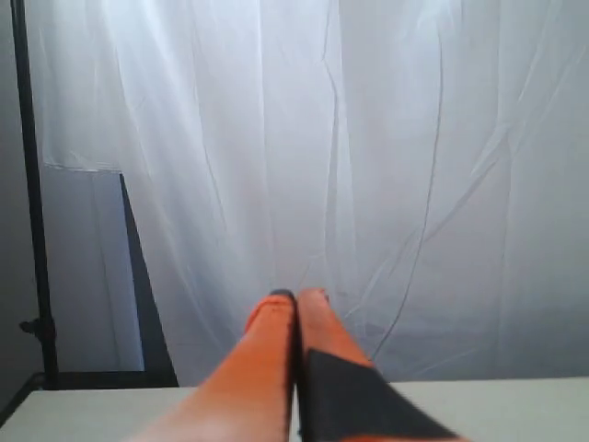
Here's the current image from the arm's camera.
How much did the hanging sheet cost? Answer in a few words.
Can't tell from the photo.
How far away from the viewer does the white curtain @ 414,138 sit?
30.3 inches
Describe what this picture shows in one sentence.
Blurry orange and black gripper fingers reach over a pale tabletop, with a wrinkled whitish sheet hanging behind it and a black pole on the left.
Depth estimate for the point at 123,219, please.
36.3 inches
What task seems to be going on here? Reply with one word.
Unclear
